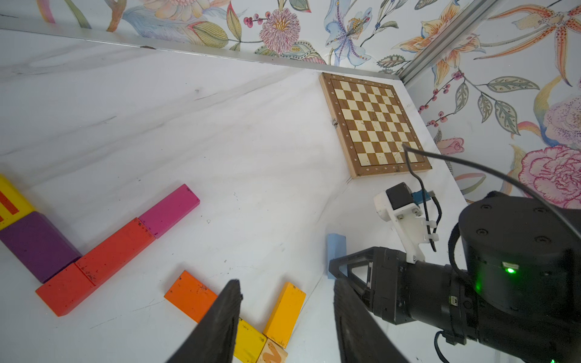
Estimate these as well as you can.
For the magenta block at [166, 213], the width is 3.0 cm.
